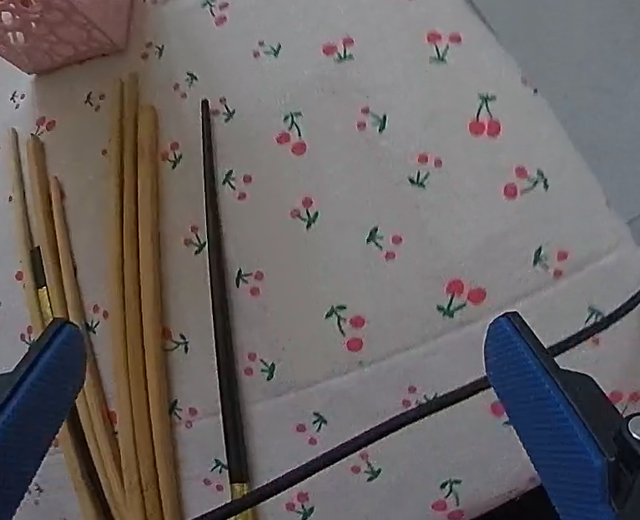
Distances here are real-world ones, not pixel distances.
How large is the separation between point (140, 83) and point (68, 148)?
0.161 feet

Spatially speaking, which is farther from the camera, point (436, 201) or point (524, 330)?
point (436, 201)

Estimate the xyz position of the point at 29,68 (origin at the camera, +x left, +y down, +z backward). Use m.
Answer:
(0.156, -0.099, -0.230)

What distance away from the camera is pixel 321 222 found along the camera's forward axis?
0.193 meters

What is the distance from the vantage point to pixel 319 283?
190 mm

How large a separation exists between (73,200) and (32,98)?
72 millimetres

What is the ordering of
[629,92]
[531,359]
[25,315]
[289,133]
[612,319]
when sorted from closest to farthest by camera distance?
[531,359]
[612,319]
[289,133]
[25,315]
[629,92]

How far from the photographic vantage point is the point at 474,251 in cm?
17.8

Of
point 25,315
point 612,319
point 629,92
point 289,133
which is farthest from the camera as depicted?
point 629,92

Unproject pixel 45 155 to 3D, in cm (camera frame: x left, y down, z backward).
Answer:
(13.9, -4.9, -23.0)

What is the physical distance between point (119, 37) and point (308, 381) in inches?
7.10

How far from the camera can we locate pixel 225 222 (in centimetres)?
20.2

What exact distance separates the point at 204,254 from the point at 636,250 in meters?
0.168

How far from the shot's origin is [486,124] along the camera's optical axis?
180 mm

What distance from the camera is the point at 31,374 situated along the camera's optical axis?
87 millimetres

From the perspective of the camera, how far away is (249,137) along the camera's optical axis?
20.4cm

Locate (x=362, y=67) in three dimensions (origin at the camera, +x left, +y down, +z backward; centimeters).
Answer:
(-1.8, -7.6, -19.5)

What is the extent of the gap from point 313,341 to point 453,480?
0.074 metres

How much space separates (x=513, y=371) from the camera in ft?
0.335

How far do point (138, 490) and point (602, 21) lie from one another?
0.534m

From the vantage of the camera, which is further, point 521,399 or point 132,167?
point 132,167

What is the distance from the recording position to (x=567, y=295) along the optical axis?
0.549 ft

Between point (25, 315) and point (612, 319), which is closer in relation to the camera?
point (612, 319)
